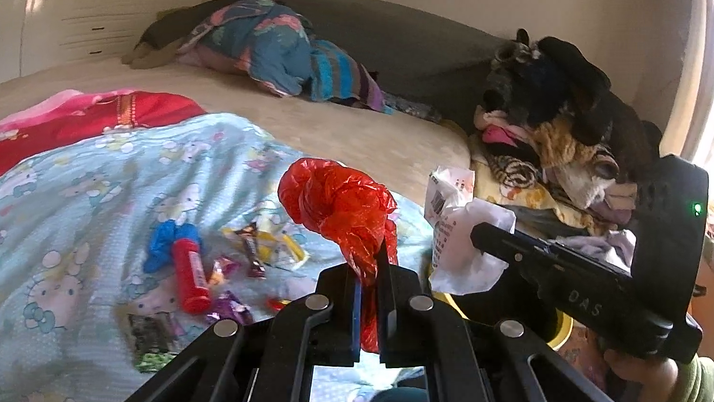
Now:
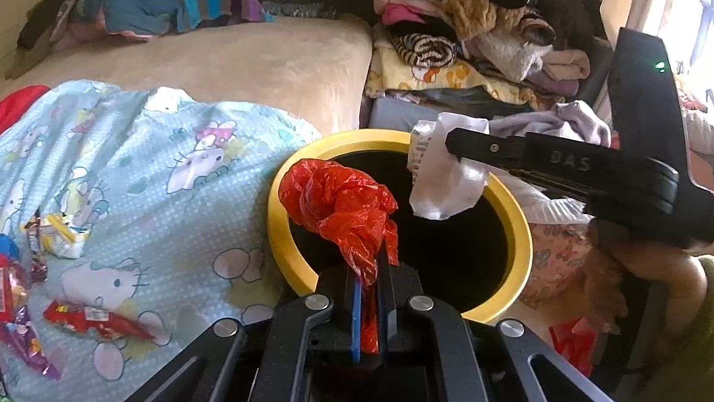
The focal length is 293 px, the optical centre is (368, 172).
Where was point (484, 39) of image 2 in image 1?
[561, 169]
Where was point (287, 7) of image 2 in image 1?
[401, 103]
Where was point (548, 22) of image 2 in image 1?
[615, 158]
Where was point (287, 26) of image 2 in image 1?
[404, 124]
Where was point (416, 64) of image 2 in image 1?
[504, 183]
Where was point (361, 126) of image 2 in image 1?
hidden
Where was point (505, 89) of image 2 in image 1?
[570, 213]
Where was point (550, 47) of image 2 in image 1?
[613, 181]
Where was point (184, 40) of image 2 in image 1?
[318, 110]
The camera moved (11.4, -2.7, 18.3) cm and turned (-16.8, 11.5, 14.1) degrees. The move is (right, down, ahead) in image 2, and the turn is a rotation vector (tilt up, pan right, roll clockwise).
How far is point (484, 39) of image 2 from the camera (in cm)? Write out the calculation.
Match in image 1: (561, 169)
Lens distortion: too large to triangulate
Depth ≈ 86.1 cm
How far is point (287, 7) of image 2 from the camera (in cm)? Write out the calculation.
Match in image 1: (401, 103)
Lens distortion: too large to triangulate
Depth ≈ 118.9 cm
